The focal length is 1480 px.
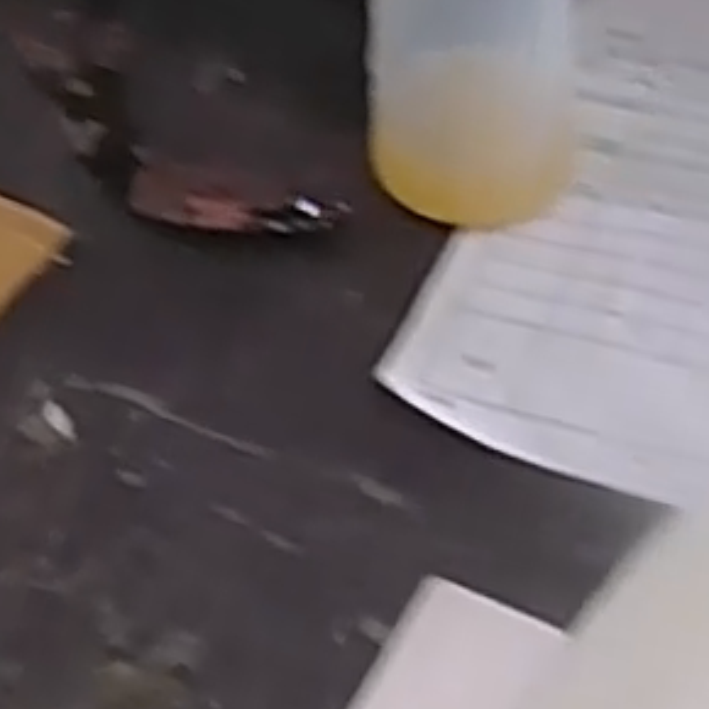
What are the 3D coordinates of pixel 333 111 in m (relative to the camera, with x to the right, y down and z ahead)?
(-0.007, -0.085, 0.512)

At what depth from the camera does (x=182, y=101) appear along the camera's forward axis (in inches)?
20.70

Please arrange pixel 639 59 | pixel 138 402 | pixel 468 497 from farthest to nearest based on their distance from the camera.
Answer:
pixel 639 59 > pixel 138 402 > pixel 468 497

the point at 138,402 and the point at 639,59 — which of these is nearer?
the point at 138,402

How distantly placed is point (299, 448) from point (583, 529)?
0.084 meters

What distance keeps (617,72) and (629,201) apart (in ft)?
0.204

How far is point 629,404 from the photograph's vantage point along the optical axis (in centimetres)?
41.1

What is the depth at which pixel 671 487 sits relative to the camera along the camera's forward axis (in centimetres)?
38.8

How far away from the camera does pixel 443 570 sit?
38.2cm

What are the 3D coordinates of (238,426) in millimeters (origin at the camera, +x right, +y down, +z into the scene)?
(-32, 20, 426)

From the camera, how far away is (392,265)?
18.00 inches

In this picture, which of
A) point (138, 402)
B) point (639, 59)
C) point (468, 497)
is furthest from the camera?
point (639, 59)

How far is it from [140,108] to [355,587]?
217 mm

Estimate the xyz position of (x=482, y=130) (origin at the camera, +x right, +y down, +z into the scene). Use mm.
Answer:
(39, -68, 447)

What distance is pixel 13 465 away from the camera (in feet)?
1.387

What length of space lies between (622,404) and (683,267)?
5.9 cm

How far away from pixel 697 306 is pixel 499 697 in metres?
0.141

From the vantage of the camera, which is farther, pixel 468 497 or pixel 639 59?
pixel 639 59

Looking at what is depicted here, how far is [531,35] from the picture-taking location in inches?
17.01

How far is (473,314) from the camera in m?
0.441

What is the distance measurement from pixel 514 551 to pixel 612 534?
25mm

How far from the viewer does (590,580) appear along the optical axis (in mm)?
373
